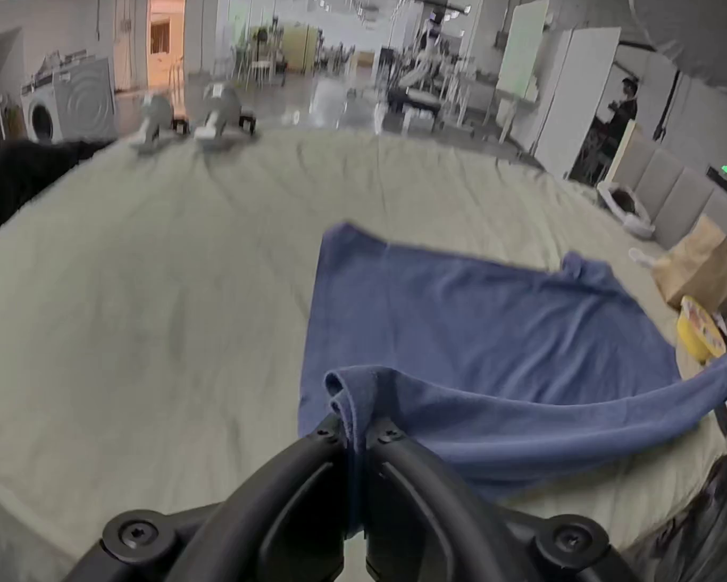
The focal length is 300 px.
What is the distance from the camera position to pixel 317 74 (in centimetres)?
526.9

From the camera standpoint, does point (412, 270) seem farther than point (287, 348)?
Yes

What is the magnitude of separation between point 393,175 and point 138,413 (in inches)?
26.90

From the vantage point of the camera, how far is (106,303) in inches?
11.40

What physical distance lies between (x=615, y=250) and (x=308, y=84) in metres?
5.50

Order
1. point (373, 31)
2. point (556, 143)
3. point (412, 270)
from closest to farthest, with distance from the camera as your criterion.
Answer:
point (412, 270)
point (556, 143)
point (373, 31)

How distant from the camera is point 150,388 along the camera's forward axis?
0.23m

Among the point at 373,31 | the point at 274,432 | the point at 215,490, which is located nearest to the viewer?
the point at 215,490

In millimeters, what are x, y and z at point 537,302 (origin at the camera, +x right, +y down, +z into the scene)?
(271, 19, 423)

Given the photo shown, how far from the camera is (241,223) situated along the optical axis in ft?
1.51

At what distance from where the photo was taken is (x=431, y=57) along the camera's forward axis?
2.90 meters

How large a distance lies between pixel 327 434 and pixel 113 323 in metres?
0.34

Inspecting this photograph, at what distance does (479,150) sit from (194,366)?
342.7 cm

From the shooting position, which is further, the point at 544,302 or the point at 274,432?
the point at 544,302

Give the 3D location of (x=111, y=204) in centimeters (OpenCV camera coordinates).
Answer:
(-51.1, -17.5, 45.6)

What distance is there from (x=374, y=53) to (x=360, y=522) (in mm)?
7047

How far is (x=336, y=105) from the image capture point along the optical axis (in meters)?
3.57

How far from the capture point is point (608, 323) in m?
0.42

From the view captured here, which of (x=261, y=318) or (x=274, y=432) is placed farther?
(x=261, y=318)

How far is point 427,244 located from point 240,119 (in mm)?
677

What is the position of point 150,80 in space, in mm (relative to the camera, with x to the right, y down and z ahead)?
(-4532, -4486, 4320)

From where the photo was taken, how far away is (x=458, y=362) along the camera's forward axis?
31.6 centimetres

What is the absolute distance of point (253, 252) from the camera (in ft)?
1.35
